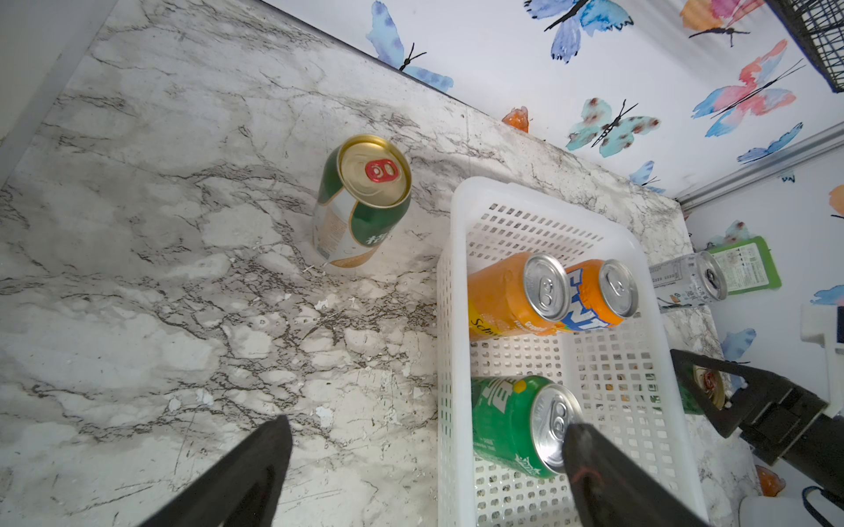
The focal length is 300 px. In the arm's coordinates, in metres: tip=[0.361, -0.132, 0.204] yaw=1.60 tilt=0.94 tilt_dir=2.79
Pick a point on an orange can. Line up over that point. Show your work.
Orange can: pixel (520, 295)
Where the gripper would land: (326, 411)
Gap right in the image ≈ 0.113 m
Gap up in the image ≈ 0.078 m
Image right, in the arm's axes = (cos(yaw), sin(yaw)) = (cos(1.60), sin(1.60)) = (-0.029, 1.000)
Image up, in the arm's axes = (-sin(yaw), cos(yaw)) = (-1.000, -0.029)
Move = gap right × image right + gap up × image up = 0.113 × (-0.029, 1.000) + 0.078 × (-1.000, -0.029) = (-0.081, 0.111) m
New position = tip + move = (0.361, -0.132) + (-0.081, 0.111) = (0.280, -0.021) m
Length of the move = √((-0.081)² + 0.111²) = 0.137 m
Lined up before moving (within 0.02 m)? 0.137 ≥ 0.02, so no
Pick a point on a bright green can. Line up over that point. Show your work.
Bright green can: pixel (525, 410)
Where the gripper would land: (326, 411)
Gap right in the image ≈ 0.111 m
Gap up in the image ≈ 0.002 m
Image right, in the arm's axes = (cos(yaw), sin(yaw)) = (cos(1.60), sin(1.60)) = (-0.029, 1.000)
Image up, in the arm's axes = (-sin(yaw), cos(yaw)) = (-1.000, -0.029)
Move = gap right × image right + gap up × image up = 0.111 × (-0.029, 1.000) + 0.002 × (-1.000, -0.029) = (-0.005, 0.111) m
New position = tip + move = (0.361, -0.132) + (-0.005, 0.111) = (0.356, -0.021) m
Length of the move = √((-0.005)² + 0.111²) = 0.111 m
Lined up before moving (within 0.02 m)? 0.111 ≥ 0.02, so no
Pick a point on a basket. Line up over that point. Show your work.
Basket: pixel (613, 366)
Where the gripper would land: (326, 411)
Gap right in the image ≈ 0.300 m
Gap up in the image ≈ 0.039 m
Image right, in the arm's axes = (cos(yaw), sin(yaw)) = (cos(1.60), sin(1.60)) = (-0.029, 1.000)
Image up, in the arm's axes = (-sin(yaw), cos(yaw)) = (-1.000, -0.029)
Move = gap right × image right + gap up × image up = 0.300 × (-0.029, 1.000) + 0.039 × (-1.000, -0.029) = (-0.048, 0.299) m
New position = tip + move = (0.361, -0.132) + (-0.048, 0.299) = (0.313, 0.167) m
Length of the move = √((-0.048)² + 0.299²) = 0.303 m
Lined up before moving (within 0.02 m)? 0.303 ≥ 0.02, so no
